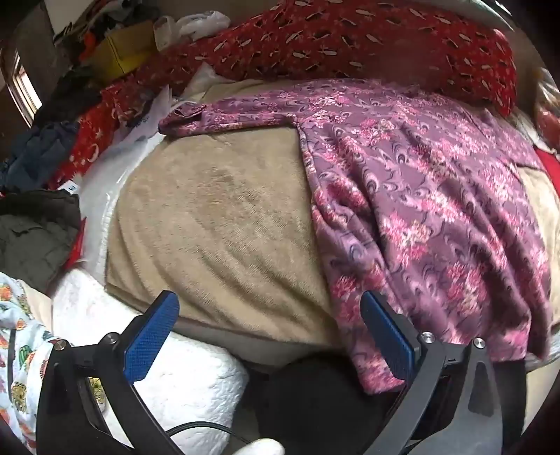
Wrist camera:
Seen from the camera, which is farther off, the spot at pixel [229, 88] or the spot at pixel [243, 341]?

The spot at pixel [229, 88] is more distant.

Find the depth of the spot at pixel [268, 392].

Around 16.9 centimetres.

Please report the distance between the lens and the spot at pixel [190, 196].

24.6 centimetres.

